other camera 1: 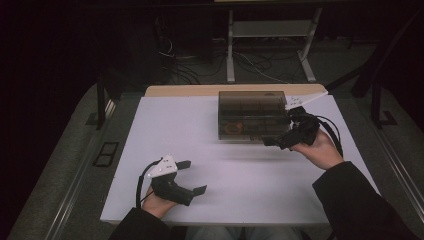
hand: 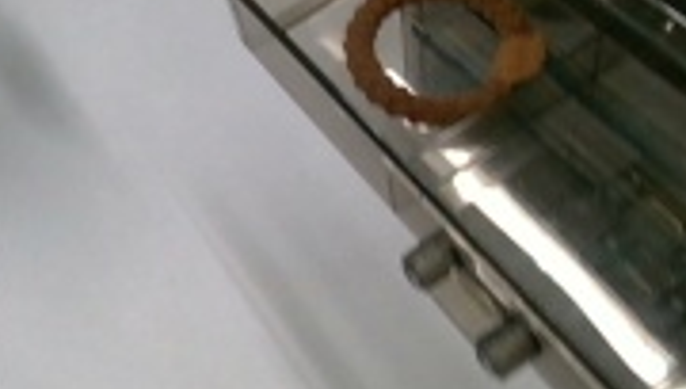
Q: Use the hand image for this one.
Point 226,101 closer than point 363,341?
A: No
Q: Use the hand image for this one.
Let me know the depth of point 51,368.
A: Point 51,368 sits 278 millimetres from the camera.
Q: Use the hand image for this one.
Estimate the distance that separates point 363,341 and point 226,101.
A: From point 363,341 to point 226,101 it is 119 millimetres.
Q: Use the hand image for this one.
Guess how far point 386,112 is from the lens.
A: The camera depth at point 386,112 is 220 millimetres.
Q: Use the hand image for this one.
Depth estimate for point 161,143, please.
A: Seen from the camera, point 161,143 lies at a depth of 327 millimetres.
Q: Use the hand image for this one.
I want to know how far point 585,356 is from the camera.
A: The distance between the lens and point 585,356 is 160 millimetres.
